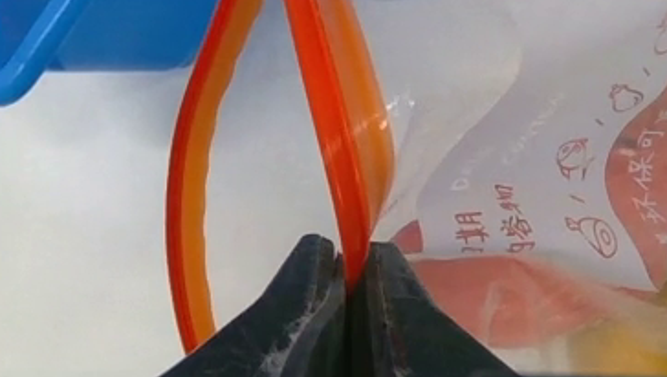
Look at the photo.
From the viewpoint of this photo, the spot at (169, 326) is 19.1 inches away.
The camera sees the spot at (631, 260) at a depth of 10.4 inches.
Checking the spot at (235, 154) against the spot at (323, 257), the one with less depth is the spot at (323, 257).
Of the spot at (13, 22) and the spot at (614, 22), the lower depth value goes to the spot at (614, 22).
In this image, the depth of the spot at (277, 233) is roughly 16.7 inches.
